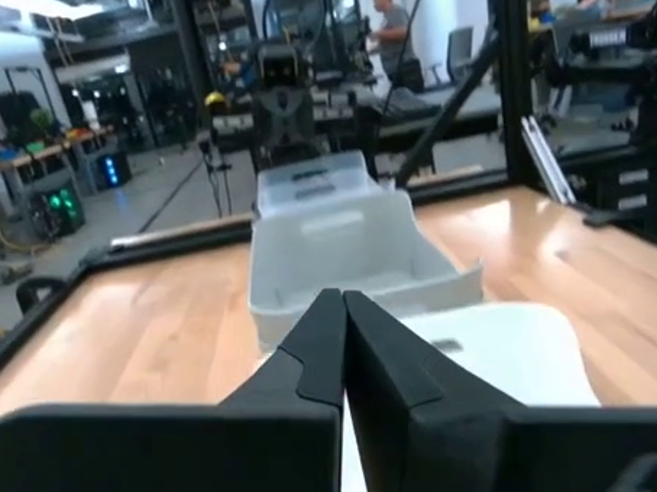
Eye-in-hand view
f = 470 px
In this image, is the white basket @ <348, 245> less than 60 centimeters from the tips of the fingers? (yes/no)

yes

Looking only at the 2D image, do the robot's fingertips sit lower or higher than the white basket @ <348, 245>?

lower

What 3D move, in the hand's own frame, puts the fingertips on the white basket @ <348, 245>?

3.7 centimeters to the right; 10.3 centimeters down; 31.4 centimeters forward

